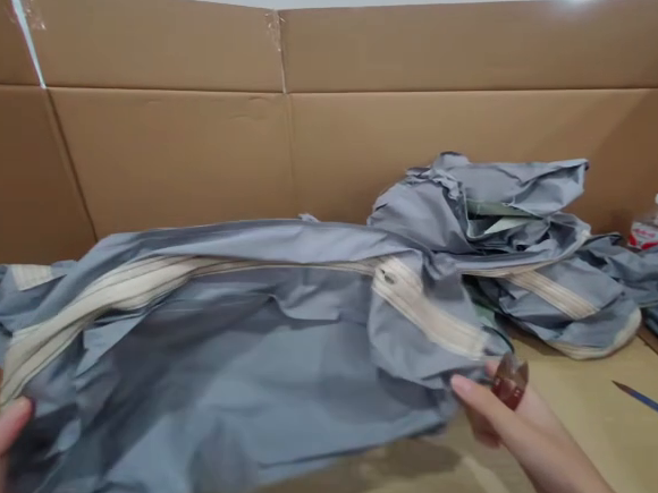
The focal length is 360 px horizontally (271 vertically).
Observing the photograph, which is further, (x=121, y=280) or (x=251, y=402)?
(x=251, y=402)

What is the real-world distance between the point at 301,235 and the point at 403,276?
84 mm

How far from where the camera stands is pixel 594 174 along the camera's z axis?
2.083 feet

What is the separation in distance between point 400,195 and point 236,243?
285 mm

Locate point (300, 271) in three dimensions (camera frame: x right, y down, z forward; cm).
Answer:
(-2.0, 2.3, 27.9)

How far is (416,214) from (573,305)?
248 mm

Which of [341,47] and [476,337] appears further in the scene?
[341,47]

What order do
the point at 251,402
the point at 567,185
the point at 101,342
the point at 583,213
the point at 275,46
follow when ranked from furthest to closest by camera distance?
the point at 583,213
the point at 275,46
the point at 567,185
the point at 251,402
the point at 101,342

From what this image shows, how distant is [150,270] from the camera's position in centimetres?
22.0

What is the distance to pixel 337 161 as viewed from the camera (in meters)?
0.708

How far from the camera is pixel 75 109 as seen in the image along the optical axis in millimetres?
541

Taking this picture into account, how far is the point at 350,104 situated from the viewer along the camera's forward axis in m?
0.617

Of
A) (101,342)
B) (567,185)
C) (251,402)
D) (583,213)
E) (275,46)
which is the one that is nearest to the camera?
(101,342)

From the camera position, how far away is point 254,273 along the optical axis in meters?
0.273

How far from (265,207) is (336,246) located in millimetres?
541

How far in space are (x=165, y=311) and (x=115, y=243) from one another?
59 millimetres

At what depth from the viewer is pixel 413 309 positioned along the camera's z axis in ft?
0.922

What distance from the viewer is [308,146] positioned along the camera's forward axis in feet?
2.249

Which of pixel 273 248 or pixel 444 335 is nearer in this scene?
pixel 273 248

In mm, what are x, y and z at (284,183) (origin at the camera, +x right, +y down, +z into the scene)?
(-92, -175, 744)

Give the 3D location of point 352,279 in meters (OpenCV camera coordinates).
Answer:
(0.019, 0.032, 0.289)

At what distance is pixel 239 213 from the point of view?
778 millimetres

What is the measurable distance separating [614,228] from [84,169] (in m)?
0.998
